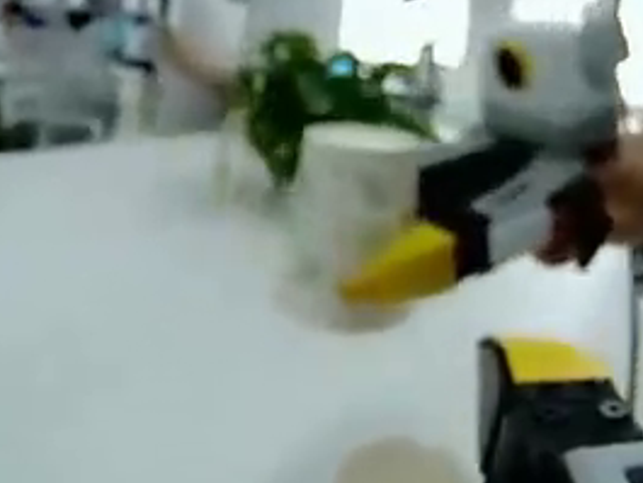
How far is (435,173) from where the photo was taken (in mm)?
289

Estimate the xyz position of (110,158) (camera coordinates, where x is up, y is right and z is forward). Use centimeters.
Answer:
(17.8, -47.2, 108.3)

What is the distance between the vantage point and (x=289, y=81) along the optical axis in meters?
0.77

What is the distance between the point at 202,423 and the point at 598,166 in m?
0.34

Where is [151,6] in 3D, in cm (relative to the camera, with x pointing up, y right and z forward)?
(280.4, -198.7, 549.2)

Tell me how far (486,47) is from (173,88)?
4.495ft

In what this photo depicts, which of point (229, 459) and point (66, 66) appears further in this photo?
point (66, 66)

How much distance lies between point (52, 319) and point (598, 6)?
53.7cm

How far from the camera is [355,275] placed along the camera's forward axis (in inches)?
8.77

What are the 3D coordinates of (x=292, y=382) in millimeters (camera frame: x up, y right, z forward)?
(-132, -22, 475)

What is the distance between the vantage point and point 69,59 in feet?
7.58

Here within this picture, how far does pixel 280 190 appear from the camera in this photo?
1.03 metres

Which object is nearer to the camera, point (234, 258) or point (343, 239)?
point (343, 239)

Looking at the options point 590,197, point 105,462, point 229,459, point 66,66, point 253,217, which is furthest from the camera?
point 66,66

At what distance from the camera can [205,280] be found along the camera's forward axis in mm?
636

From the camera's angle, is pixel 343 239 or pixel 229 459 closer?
pixel 343 239

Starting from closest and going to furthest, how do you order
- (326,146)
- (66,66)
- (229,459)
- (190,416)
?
(326,146), (229,459), (190,416), (66,66)

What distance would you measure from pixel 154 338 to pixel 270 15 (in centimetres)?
686.6

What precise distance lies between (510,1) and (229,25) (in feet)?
15.29

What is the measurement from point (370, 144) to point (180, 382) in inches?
12.51

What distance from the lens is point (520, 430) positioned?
0.292 feet

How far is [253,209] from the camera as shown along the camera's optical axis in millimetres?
899

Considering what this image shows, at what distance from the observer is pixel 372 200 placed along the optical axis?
21.8 centimetres
